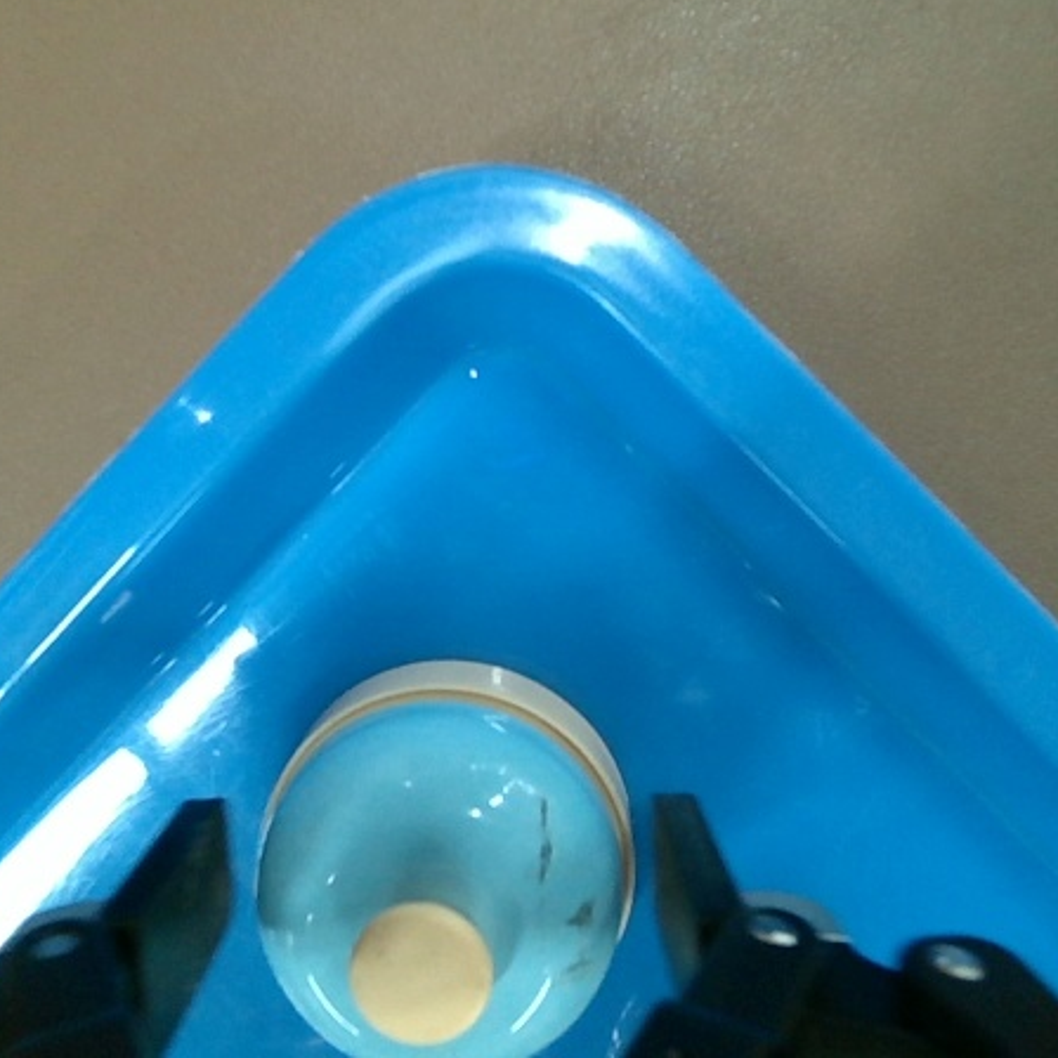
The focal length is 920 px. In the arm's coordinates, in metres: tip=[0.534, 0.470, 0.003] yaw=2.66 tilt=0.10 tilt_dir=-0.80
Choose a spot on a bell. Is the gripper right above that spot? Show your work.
Bell: at (449, 858)
Spot straight below the gripper: (438, 827)
Error right in the image: about 0.007 m
Error up in the image: about 0.009 m, after correcting for the viewing angle (in raw pixels, the point is below the landing spot)
Image right, in the arm's axes = (cos(yaw), sin(yaw)) = (cos(2.66), sin(2.66)) = (-0.886, 0.463)
Image up, in the arm's axes = (-sin(yaw), cos(yaw)) = (-0.463, -0.886)
Move = error right * image right + error up * image up = 0.007 * (-0.886, 0.463) + 0.009 * (-0.463, -0.886) = (-0.010, -0.005) m
Target = tip + move = (0.534, 0.470) + (-0.010, -0.005) = (0.524, 0.465) m
Distance to move = sqrt((-0.010)^2 + (-0.005)^2) = 0.011 m
Lined up (within 0.02 m)? 0.011 < 0.02, so yes
